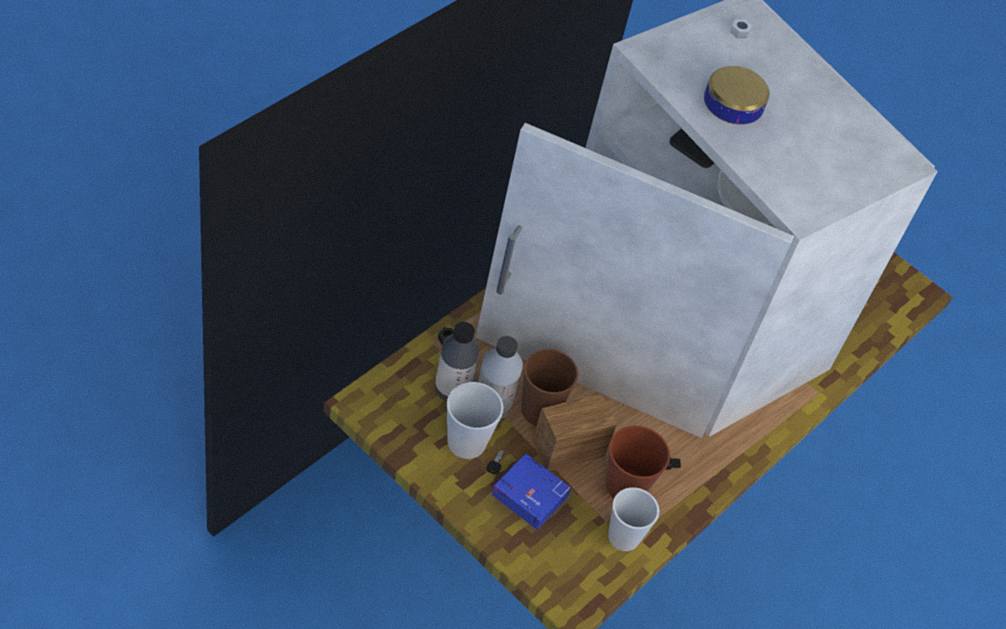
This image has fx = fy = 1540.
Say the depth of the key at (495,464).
Around 7.4 feet
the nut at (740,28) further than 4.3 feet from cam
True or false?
True
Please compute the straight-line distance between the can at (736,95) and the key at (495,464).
Around 2.1 feet
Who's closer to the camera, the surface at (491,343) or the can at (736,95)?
The can at (736,95)
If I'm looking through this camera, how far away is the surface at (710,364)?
Around 7.2 feet
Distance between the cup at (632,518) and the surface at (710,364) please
Around 0.8 feet
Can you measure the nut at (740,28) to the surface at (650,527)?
Around 2.4 feet
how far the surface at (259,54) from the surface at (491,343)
Around 5.4 feet
